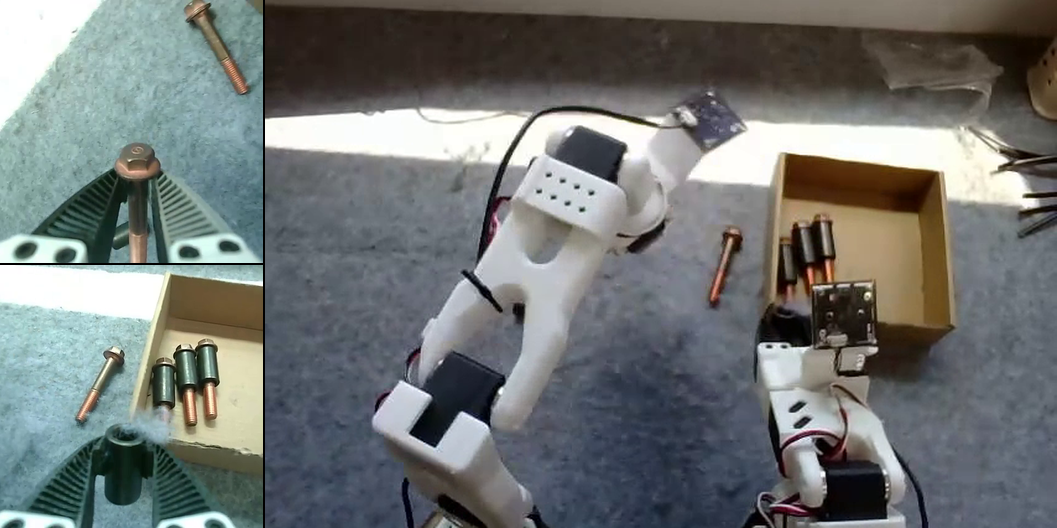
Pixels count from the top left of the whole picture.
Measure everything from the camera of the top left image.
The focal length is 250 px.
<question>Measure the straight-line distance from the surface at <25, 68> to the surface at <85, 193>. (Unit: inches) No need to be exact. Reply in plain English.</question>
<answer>The surface at <85, 193> lies at a distance from the surface at <25, 68> of about 6 inches.</answer>
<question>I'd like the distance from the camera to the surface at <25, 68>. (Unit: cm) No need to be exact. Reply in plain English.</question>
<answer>From the lens, the surface at <25, 68> is about 22 centimeters away.</answer>
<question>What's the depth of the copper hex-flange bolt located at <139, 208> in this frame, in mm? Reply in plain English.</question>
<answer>The copper hex-flange bolt located at <139, 208> lies at roughly 122 millimeters from the camera.</answer>
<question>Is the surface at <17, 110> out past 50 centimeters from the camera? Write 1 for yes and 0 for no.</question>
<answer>0</answer>
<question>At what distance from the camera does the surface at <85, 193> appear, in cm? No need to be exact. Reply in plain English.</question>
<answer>The surface at <85, 193> lies at roughly 10 centimeters from the camera.</answer>
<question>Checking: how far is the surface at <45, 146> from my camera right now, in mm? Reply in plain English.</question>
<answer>The surface at <45, 146> appears at a camera distance of 228 millimeters.</answer>
